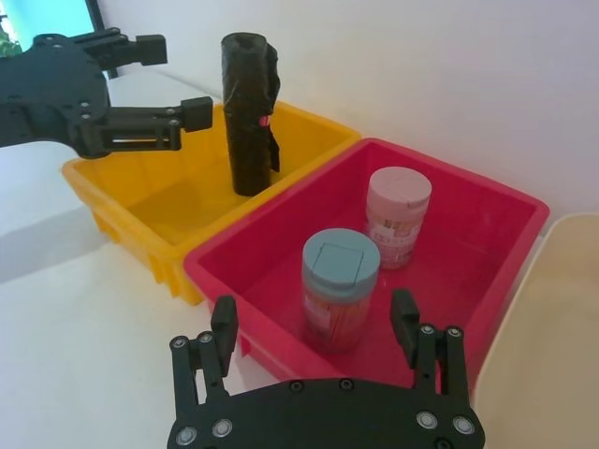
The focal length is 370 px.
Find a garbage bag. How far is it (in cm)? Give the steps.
Position in the image: (248, 112)
Endpoints: (225, 115), (271, 113)
Size in the image = √((271 - 225)² + (115 - 113)²) = 46 px
Actual size ≈ 4.5 cm
Depth = focal length · actual size / size in the image = 370 · 4.5 / 46 = 36.2 cm
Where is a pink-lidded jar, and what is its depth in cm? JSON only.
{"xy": [398, 210], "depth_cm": 28.3}
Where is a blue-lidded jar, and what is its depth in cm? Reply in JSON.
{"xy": [340, 281], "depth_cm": 21.6}
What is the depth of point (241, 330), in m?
0.211
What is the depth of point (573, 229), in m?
0.288
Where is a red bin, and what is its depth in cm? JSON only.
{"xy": [468, 182], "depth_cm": 32.6}
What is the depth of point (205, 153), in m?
0.440
